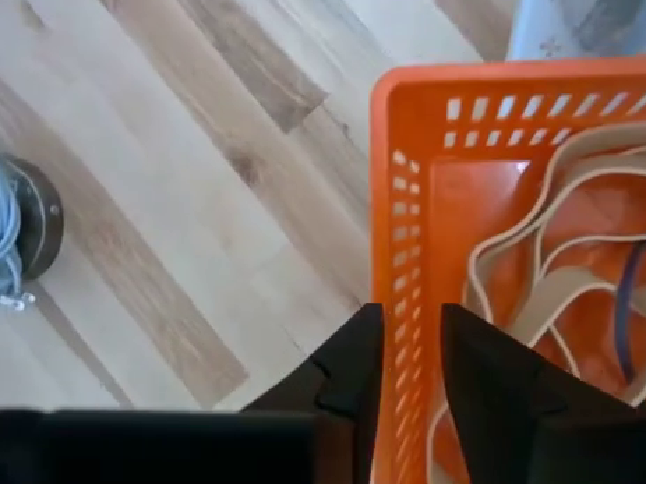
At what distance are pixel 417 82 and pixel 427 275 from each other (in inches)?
3.06

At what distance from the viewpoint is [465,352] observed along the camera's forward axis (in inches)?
3.24

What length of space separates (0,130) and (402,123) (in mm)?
373

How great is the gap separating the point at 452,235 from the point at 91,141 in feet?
0.989

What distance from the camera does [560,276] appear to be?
0.460 ft

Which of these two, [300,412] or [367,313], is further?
[367,313]

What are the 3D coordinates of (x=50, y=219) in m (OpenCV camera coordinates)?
(-0.200, -0.016, 0.356)

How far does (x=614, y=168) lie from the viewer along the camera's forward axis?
12.5 centimetres

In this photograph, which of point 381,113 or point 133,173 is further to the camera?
point 133,173

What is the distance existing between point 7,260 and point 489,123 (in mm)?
340

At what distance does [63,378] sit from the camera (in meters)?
0.378

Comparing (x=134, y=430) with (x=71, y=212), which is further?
(x=71, y=212)

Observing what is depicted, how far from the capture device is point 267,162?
32.5cm

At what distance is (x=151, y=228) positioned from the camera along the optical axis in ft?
1.149

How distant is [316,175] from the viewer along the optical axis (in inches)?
12.48

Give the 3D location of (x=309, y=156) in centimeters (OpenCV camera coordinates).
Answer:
(-0.9, -5.9, 31.7)

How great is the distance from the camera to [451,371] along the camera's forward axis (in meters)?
0.092

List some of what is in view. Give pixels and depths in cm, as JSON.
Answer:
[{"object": "orange basket", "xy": [592, 103], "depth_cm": 11.4}]
